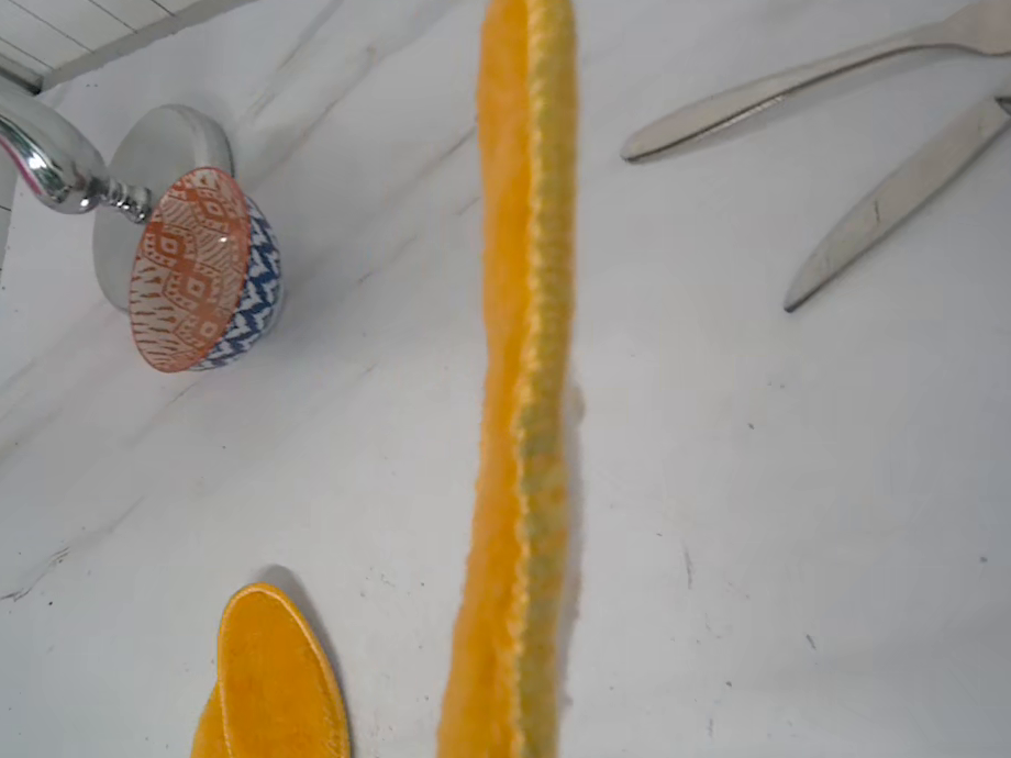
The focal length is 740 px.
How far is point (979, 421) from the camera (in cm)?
25.3
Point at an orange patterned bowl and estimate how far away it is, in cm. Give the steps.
Position in the image: (195, 255)
Opposite edges: (194, 170), (211, 367)
Apparent size = √((211 - 194)² + (367 - 170)²) = 198 px
True size ≈ 12.1 cm
Distance from the camera = focal length · true size / apparent size = 740 · 12.1 / 198 = 45.2 cm
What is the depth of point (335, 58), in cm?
47.2
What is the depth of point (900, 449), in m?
0.266
